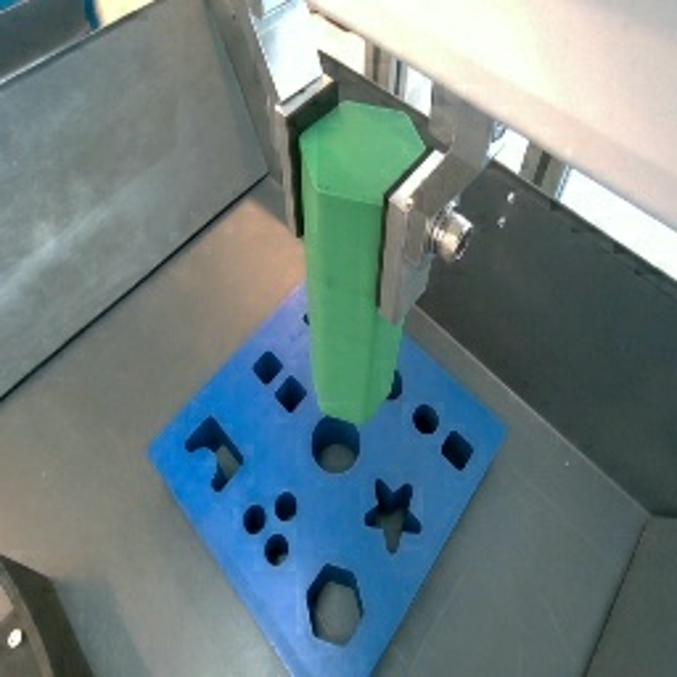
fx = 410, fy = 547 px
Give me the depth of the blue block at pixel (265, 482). ~0.35 m
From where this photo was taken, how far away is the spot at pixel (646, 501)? ~0.38 m
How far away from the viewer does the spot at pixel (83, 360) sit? ~0.47 m
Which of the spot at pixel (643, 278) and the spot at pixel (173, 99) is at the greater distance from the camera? The spot at pixel (173, 99)
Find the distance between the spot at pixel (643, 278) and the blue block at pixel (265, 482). ~0.31 m
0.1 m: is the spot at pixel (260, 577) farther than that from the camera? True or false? True
